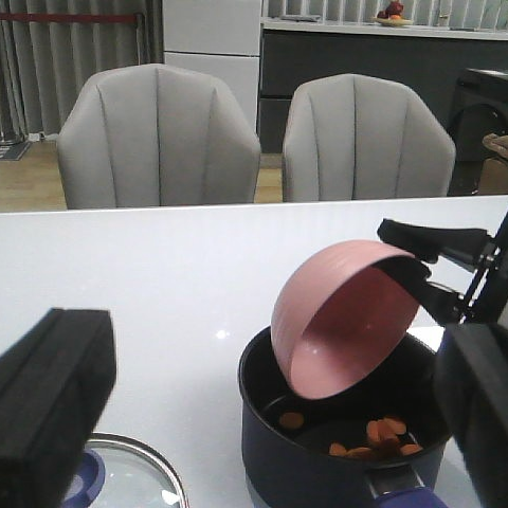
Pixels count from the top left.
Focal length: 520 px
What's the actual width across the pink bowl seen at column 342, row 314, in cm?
Approximately 11.6 centimeters.
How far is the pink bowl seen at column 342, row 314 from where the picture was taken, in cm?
Approximately 42.9 centimeters.
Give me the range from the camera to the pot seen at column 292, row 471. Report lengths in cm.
Approximately 35.7 centimeters.
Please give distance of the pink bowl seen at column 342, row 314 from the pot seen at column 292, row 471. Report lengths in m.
Approximately 0.127 meters.
